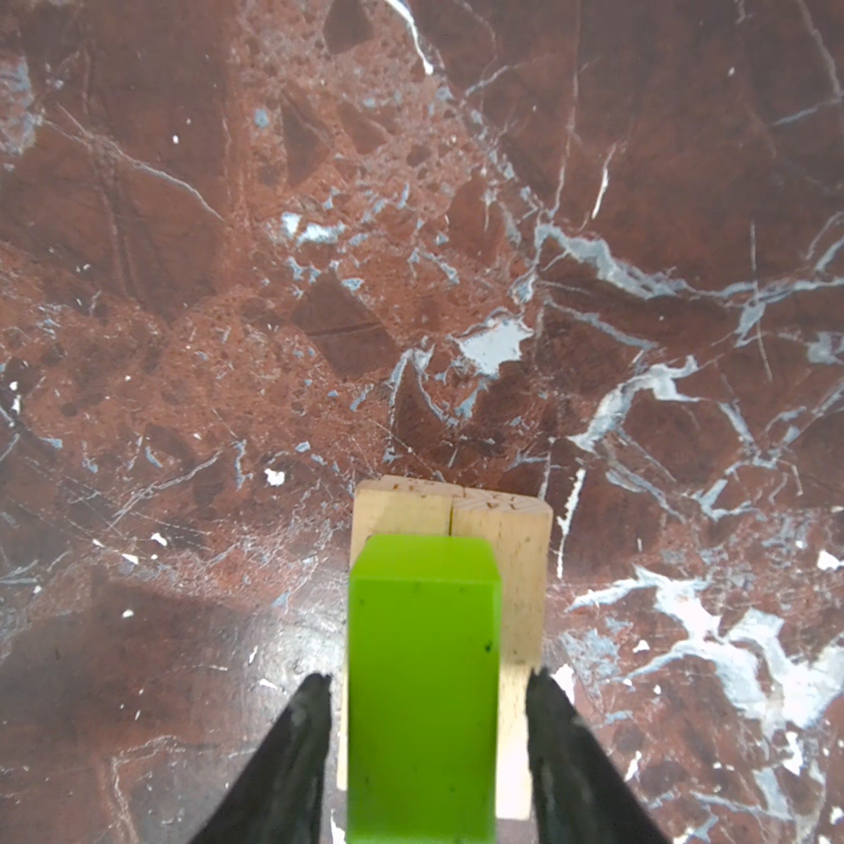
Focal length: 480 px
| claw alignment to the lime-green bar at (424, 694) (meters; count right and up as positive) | 0.001, 0.005 |
